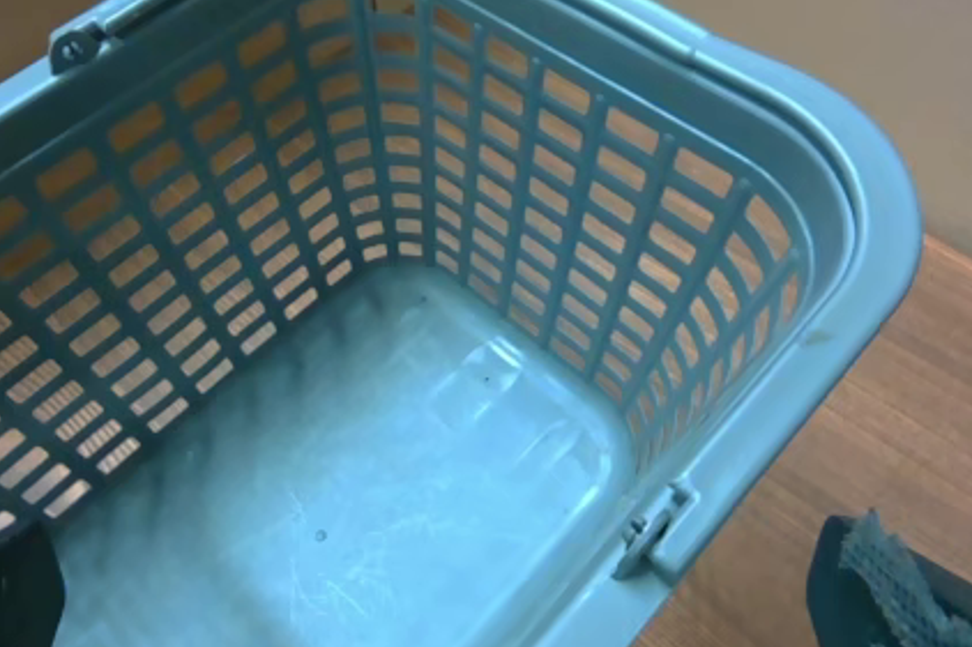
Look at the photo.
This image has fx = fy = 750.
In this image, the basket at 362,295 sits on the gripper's left.
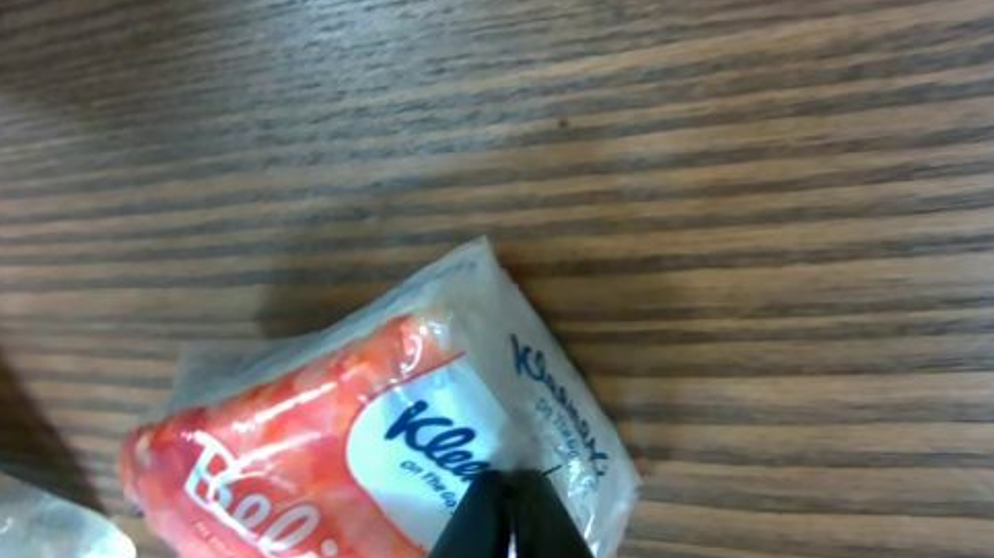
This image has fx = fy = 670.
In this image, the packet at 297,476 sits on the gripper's left.
